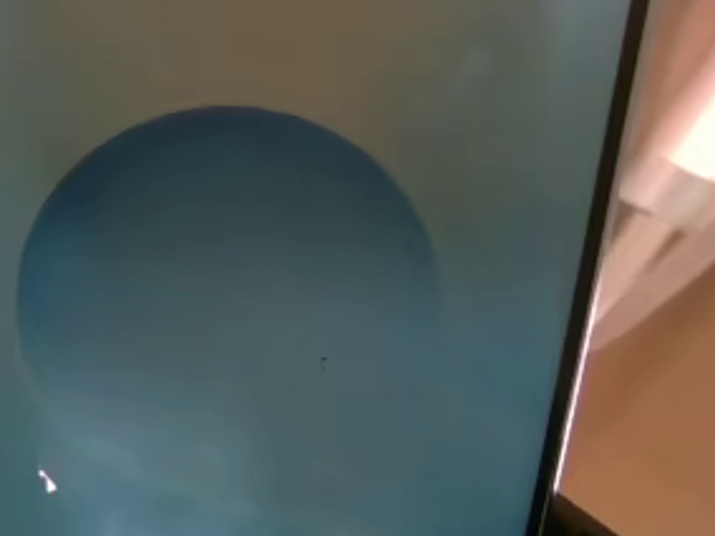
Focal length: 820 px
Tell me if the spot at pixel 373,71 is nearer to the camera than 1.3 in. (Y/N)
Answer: N
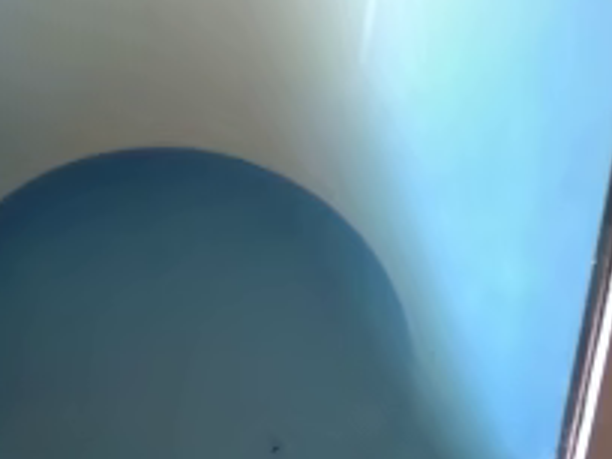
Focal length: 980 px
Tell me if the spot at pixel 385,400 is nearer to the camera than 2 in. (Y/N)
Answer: N
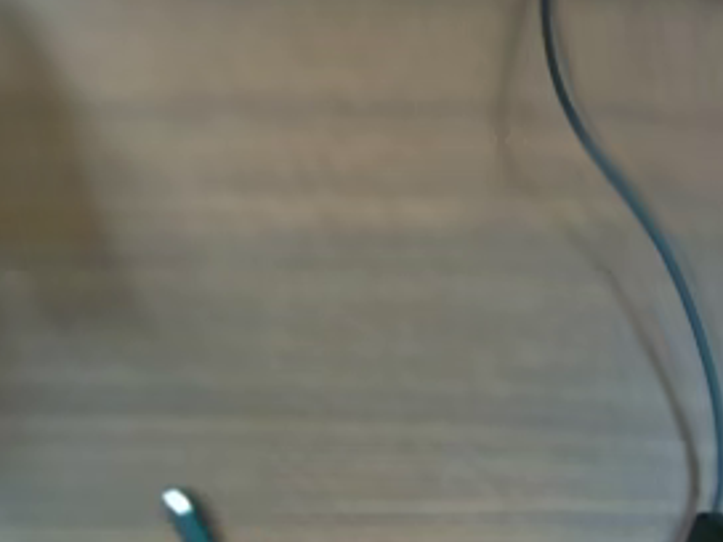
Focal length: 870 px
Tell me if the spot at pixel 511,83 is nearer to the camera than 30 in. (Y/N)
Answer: Y
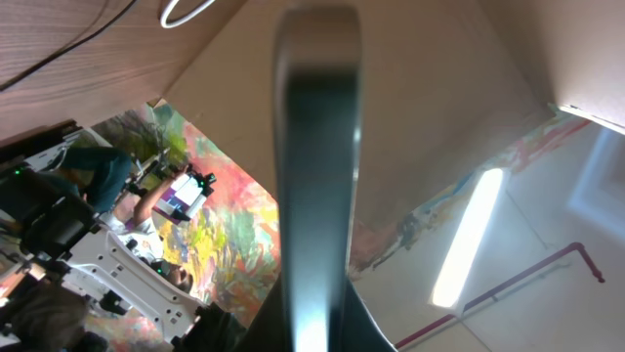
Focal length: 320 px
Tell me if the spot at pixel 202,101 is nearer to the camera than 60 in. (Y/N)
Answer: Y
